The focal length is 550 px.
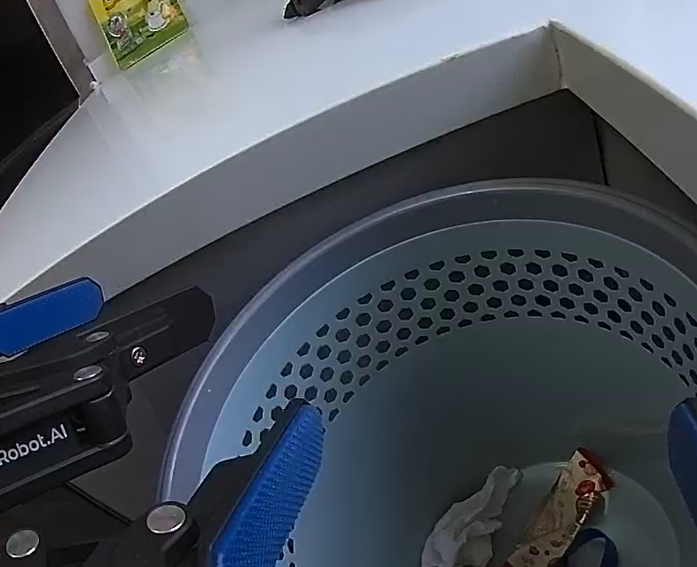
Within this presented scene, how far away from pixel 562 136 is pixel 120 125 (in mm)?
360

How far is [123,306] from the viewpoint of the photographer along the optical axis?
29.9cm

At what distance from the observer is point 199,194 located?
261 millimetres

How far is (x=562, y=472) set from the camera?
0.374 meters

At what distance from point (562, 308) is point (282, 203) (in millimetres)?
159

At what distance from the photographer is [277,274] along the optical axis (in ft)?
0.997

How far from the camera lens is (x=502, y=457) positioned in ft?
1.296

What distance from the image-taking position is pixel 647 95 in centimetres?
15.7

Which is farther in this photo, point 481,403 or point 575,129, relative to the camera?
point 481,403

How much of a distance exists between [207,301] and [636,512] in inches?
12.92

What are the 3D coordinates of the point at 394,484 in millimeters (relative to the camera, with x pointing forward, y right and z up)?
(365, 27, -140)

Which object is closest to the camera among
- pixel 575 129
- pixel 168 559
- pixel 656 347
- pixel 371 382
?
pixel 168 559

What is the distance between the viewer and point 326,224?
11.29 inches

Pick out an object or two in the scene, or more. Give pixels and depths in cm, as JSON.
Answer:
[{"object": "snack wrapper", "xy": [564, 513], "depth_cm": 35.2}, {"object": "yellow pouch", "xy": [138, 3], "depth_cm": 67.9}]

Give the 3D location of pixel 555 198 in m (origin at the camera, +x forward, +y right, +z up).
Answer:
(0.233, 0.093, 0.039)

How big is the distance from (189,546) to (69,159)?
46.6cm

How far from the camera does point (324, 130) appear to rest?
247 mm

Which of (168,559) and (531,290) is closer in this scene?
(168,559)
